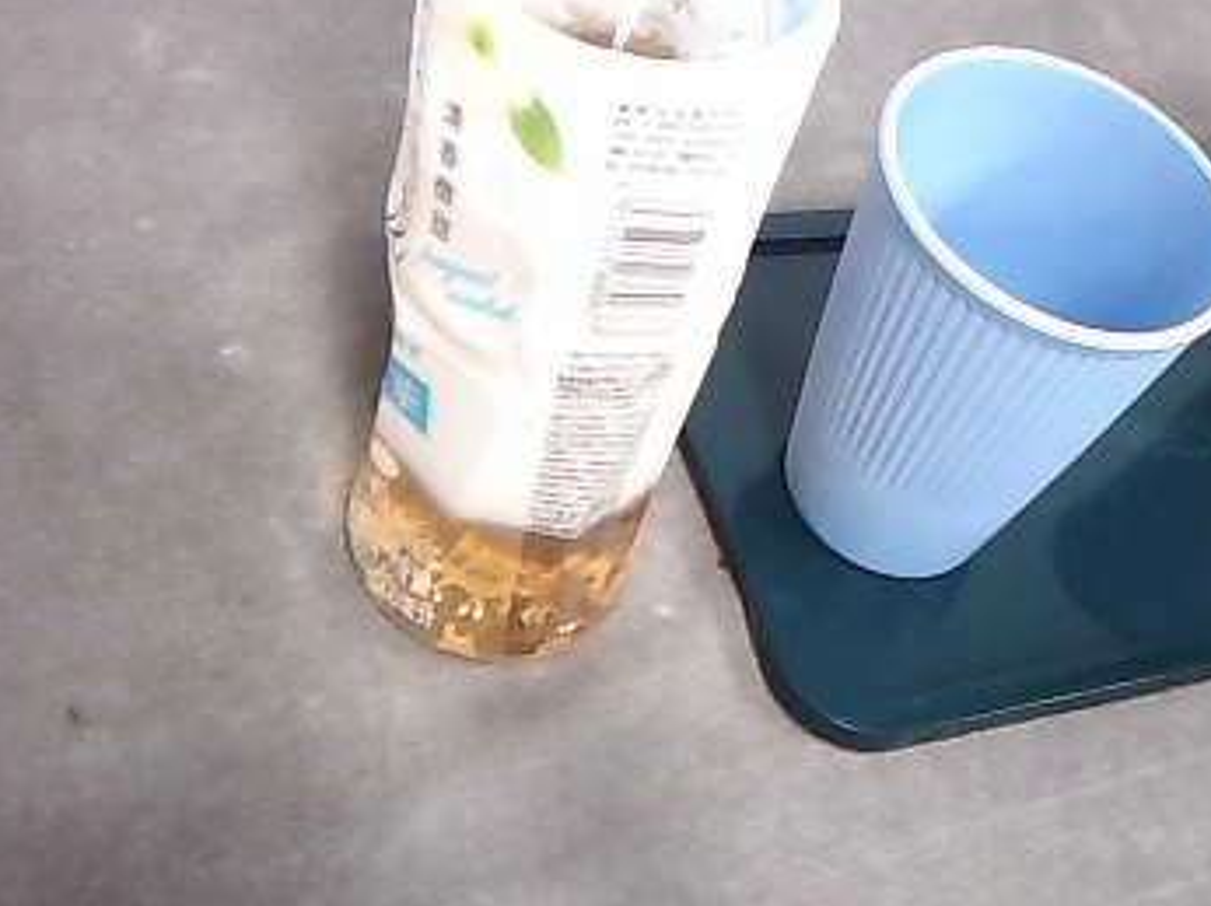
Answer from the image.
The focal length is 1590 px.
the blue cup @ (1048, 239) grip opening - 72 mm
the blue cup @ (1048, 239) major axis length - 118 mm
